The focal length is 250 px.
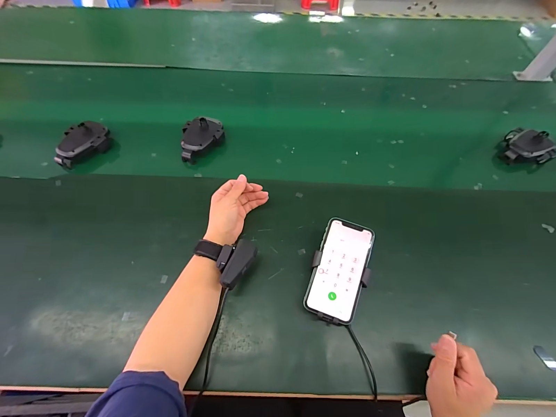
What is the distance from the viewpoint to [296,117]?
0.631m

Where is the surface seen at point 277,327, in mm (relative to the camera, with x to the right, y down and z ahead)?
(-1, 181, 375)

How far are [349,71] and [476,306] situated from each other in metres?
0.635

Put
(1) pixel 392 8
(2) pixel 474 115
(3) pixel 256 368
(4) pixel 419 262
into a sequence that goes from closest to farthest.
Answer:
(3) pixel 256 368, (4) pixel 419 262, (2) pixel 474 115, (1) pixel 392 8

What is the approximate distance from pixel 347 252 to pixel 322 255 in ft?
0.127

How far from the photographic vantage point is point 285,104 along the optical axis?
2.101 feet

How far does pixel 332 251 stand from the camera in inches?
15.32

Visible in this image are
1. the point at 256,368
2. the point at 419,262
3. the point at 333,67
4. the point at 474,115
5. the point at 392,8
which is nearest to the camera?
the point at 256,368

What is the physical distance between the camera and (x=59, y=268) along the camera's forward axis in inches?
15.92

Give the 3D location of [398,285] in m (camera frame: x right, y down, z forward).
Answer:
(0.199, 0.128, 0.410)

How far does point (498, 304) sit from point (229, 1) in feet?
8.394

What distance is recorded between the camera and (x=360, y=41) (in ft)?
2.490

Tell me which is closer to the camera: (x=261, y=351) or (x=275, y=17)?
(x=261, y=351)

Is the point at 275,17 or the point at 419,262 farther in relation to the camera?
the point at 275,17

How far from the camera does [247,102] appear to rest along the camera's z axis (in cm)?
64.4

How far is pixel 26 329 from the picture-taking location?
36.0 cm

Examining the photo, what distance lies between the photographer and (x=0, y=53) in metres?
0.817

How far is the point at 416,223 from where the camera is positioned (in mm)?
448

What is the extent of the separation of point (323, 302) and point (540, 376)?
0.306 meters

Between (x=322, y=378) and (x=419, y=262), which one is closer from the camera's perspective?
(x=322, y=378)

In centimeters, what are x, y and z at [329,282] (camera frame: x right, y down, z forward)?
(7.8, 11.2, 37.5)

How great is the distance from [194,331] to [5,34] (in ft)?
3.806

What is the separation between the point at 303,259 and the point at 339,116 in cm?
38.4
